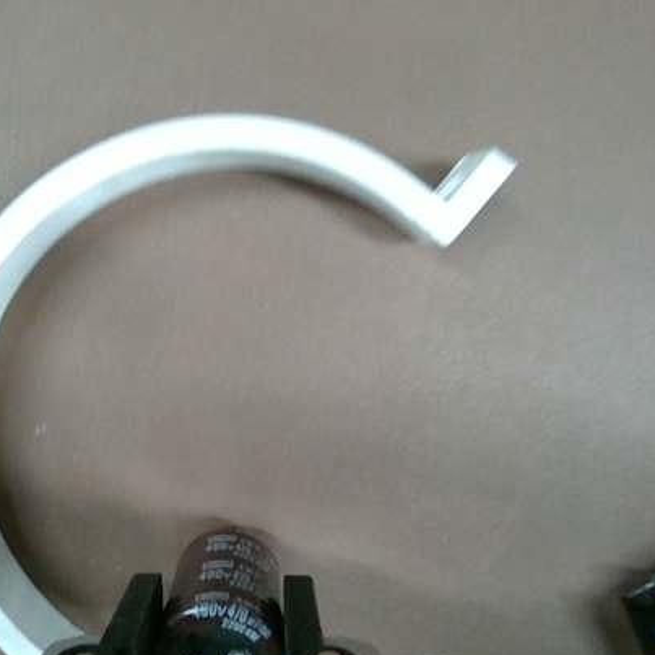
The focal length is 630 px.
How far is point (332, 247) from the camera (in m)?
0.175
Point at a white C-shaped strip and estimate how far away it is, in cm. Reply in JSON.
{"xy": [137, 158], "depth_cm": 14.6}
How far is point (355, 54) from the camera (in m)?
0.169
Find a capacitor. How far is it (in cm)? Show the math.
Location: (220, 642)
Opposite edges: (163, 625), (281, 625)
Apparent size = 281 - 163 = 118 px
Actual size ≈ 2.6 cm
Distance = focal length · actual size / apparent size = 630 · 2.6 / 118 = 13.9 cm
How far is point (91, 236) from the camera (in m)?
0.169
